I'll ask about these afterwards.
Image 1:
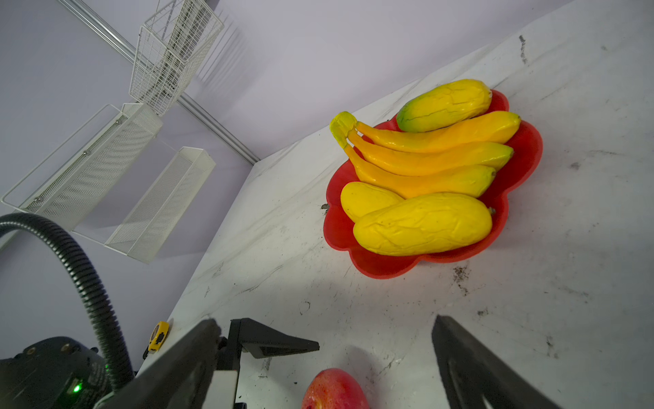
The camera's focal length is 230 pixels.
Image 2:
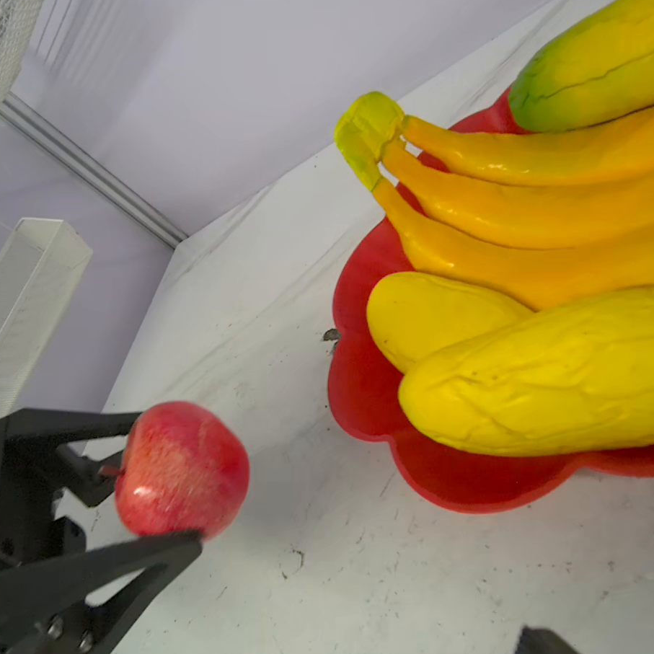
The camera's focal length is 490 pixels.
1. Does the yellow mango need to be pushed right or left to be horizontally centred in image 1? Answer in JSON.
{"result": "left"}
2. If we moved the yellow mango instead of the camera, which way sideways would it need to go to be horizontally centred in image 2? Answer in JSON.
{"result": "left"}
